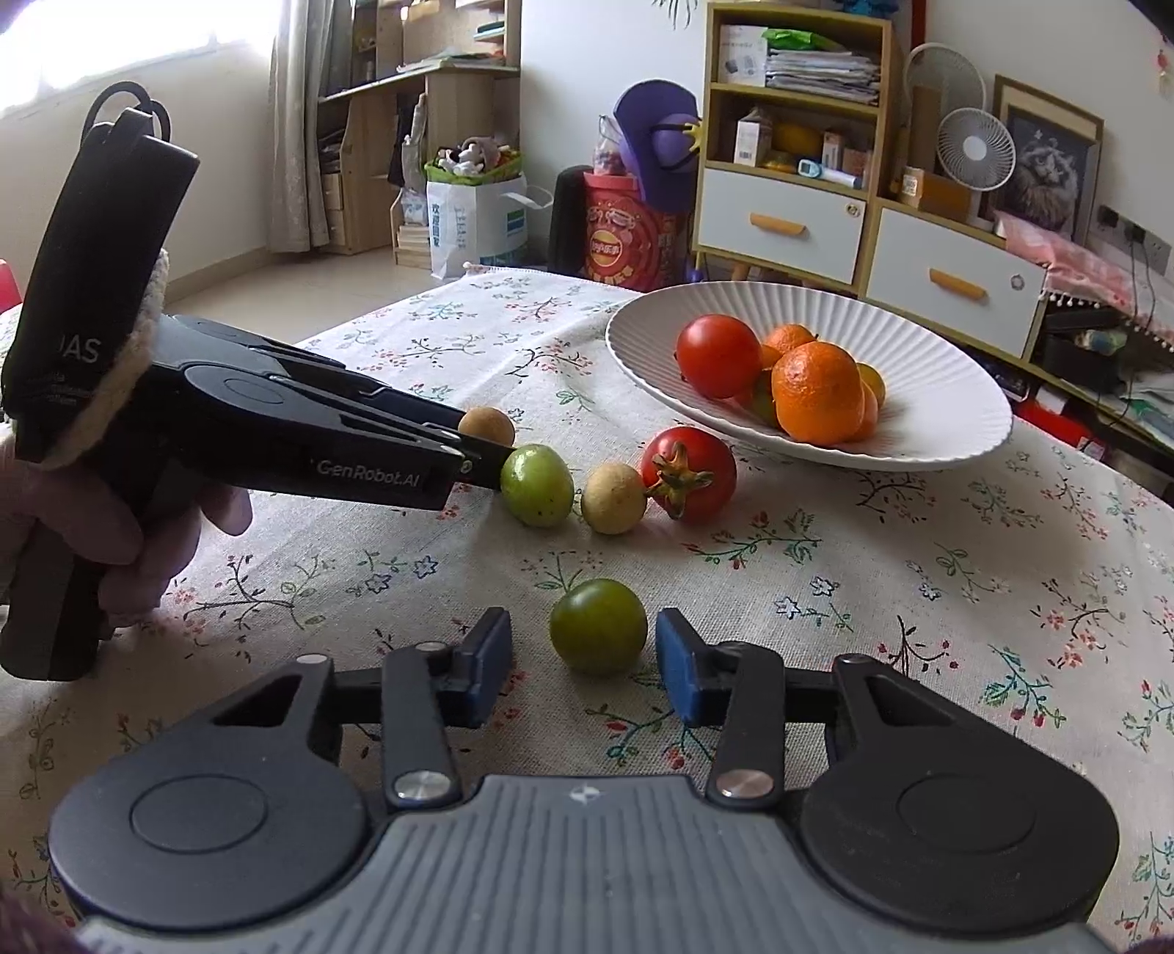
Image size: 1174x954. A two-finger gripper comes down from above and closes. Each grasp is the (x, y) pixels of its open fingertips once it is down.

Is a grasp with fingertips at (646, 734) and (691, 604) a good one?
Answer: No

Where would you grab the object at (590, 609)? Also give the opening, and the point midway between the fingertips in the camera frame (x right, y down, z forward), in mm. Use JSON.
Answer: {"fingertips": [[511, 636], [679, 647]], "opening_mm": 49, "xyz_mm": [4, 42, 156]}

